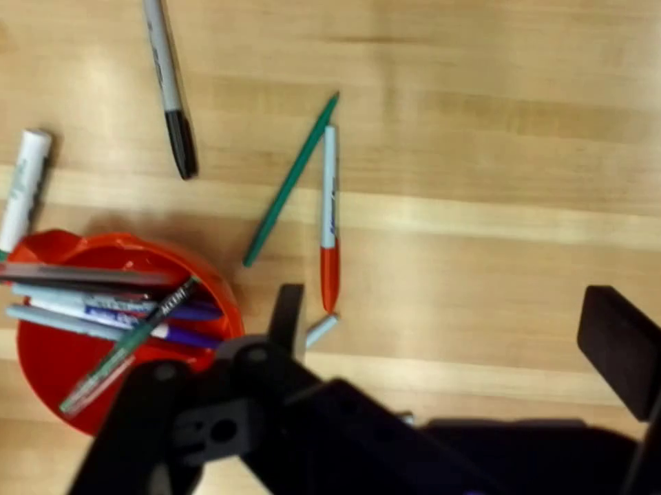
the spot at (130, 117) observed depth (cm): 38
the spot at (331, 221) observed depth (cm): 38
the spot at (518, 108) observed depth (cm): 36
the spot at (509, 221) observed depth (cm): 38
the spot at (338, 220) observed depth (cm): 39
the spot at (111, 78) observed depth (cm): 37
